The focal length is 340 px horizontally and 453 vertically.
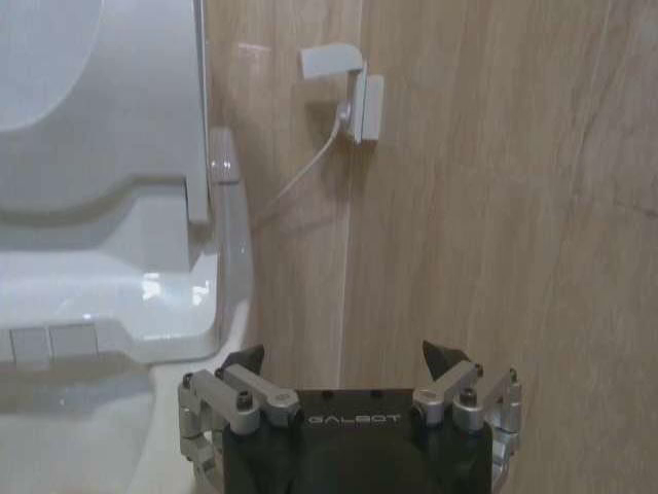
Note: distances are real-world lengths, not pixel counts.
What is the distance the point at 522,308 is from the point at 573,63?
0.15 meters

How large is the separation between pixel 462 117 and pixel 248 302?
1.083 feet

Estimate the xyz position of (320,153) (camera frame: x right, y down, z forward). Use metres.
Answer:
(-0.024, -0.149, 0.678)

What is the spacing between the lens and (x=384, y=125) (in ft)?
1.92

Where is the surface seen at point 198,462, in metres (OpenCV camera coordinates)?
(-0.058, 0.069, 0.144)

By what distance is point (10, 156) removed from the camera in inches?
12.25

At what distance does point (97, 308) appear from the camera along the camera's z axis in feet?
1.14

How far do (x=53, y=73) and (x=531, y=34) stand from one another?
0.46m

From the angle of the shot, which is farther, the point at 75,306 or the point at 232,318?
the point at 232,318

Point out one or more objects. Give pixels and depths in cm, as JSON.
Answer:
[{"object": "small white wall socket", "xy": [355, 97], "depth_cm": 59.6}]

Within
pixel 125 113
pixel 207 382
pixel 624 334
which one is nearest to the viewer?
pixel 207 382

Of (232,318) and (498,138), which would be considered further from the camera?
(232,318)

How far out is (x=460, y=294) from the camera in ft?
1.27

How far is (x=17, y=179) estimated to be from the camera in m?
0.32

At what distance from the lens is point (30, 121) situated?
0.31m

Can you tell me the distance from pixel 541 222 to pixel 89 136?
42.2 centimetres

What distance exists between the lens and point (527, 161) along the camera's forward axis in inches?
11.48

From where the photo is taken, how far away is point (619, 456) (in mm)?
221
